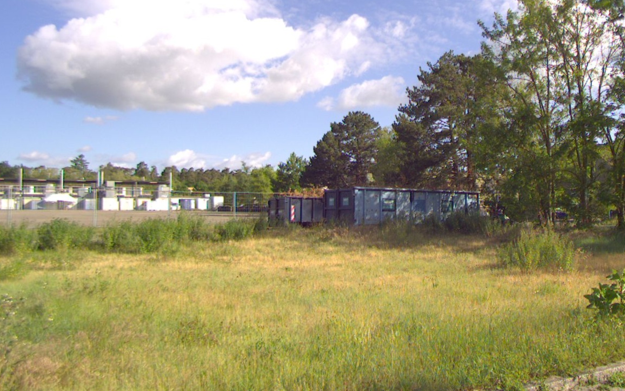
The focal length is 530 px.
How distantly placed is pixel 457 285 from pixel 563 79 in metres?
14.1

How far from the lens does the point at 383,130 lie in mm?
75254

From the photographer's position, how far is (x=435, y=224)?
2004cm

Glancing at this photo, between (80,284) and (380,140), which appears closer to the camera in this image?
(80,284)

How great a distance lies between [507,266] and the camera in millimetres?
10930

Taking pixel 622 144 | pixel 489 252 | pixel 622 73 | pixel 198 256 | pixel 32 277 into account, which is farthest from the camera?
pixel 622 144

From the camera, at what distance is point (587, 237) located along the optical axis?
1523 cm

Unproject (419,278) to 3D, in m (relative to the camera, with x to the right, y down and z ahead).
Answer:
(2.01, 1.50, 9.83)

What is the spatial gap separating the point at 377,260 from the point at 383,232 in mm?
5965

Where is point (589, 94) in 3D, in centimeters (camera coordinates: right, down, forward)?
(1135, -397, 2066)

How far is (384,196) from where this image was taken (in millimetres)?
20916

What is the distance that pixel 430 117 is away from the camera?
58.4m

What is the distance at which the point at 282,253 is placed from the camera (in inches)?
549

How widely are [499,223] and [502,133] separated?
3.26m

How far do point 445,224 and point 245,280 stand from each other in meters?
12.2

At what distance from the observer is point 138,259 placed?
12.5 metres

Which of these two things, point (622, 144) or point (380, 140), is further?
point (380, 140)

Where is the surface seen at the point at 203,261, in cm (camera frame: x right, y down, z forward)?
(-247, 145, 1260)

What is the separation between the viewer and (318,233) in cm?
1687

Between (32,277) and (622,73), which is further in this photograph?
(622,73)

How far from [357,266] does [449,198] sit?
1200 centimetres

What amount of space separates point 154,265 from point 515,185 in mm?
12524

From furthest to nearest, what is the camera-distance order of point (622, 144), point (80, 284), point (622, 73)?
point (622, 144)
point (622, 73)
point (80, 284)
